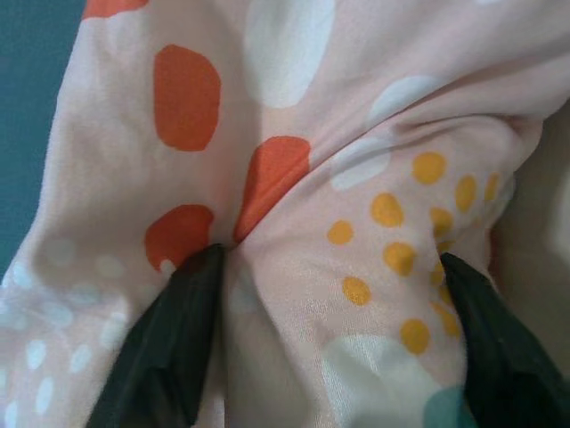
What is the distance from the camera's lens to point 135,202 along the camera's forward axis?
81 millimetres

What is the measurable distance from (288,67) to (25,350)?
10.4 centimetres

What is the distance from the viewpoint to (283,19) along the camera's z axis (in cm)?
8.4

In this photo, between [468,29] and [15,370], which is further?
[15,370]

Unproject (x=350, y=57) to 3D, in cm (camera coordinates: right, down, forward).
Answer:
(1.4, -3.4, 8.0)

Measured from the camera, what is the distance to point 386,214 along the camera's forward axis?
0.261ft

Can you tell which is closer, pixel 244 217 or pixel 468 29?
pixel 468 29

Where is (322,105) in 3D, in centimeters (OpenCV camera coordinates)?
(0.9, -2.5, 8.6)

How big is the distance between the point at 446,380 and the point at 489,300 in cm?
2.0

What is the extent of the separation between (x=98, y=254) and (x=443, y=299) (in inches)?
3.15

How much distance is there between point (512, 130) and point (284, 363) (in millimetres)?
78

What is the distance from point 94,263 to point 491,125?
0.099 m

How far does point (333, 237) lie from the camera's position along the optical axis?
3.28 inches

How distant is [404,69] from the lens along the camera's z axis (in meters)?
0.077

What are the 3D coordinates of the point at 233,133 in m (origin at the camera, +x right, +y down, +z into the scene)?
(-0.014, -0.019, 0.092)

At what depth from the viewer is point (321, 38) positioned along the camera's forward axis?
0.267ft

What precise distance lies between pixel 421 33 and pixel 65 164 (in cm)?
7.8

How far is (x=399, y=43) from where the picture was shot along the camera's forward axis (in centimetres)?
7.6

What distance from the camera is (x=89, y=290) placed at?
0.083m

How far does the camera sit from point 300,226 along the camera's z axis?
89 mm
